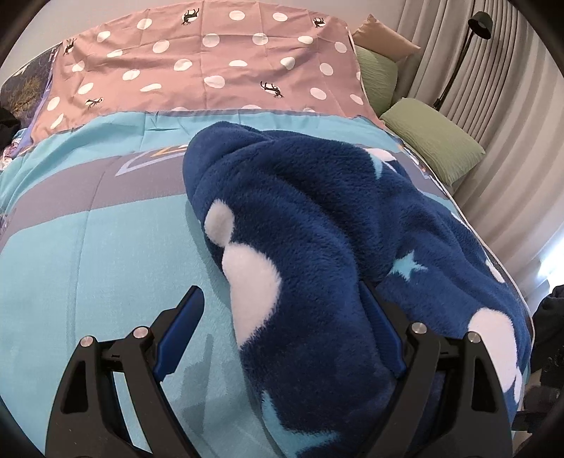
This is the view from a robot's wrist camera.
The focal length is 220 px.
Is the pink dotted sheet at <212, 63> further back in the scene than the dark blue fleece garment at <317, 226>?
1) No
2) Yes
2)
